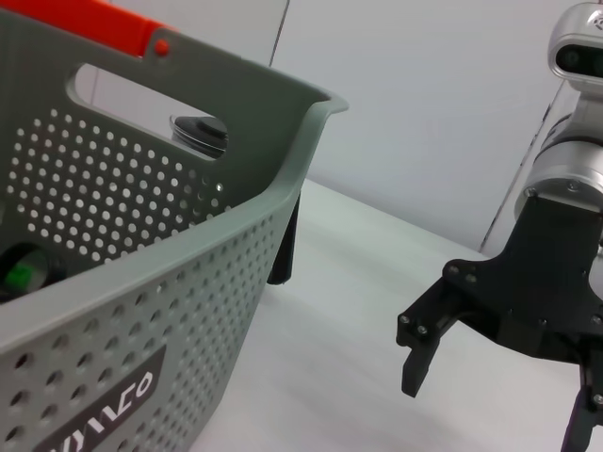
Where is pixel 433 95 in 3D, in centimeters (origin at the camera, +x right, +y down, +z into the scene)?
(19.2, -18.6, 79.9)

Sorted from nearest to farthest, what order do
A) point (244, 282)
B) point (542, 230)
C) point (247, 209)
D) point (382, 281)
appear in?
point (247, 209), point (244, 282), point (542, 230), point (382, 281)

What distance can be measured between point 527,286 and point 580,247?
0.039m

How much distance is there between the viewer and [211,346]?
0.247 metres

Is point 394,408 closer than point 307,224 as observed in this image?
Yes

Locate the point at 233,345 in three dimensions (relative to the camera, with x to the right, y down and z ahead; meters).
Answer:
(-0.031, 0.058, 0.290)

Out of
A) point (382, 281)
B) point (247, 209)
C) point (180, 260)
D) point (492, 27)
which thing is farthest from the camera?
point (492, 27)

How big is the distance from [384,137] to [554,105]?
22.4cm

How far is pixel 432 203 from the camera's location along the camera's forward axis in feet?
2.757

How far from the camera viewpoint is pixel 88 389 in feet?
0.501

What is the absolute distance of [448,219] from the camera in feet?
2.754

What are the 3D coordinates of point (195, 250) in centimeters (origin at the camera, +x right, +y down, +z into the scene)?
(-2.9, 0.6, 16.5)

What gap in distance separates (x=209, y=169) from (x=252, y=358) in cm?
14.0

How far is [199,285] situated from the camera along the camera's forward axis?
7.78 inches

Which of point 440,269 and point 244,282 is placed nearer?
point 244,282

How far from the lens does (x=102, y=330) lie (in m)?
0.147

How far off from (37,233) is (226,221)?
24.8cm

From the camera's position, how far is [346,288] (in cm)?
55.5

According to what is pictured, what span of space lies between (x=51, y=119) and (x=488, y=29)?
1.954ft

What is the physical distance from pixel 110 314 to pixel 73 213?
0.252m

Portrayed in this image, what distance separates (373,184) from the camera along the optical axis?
0.858 meters

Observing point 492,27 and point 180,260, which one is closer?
point 180,260

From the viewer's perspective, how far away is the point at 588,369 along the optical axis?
10.94 inches
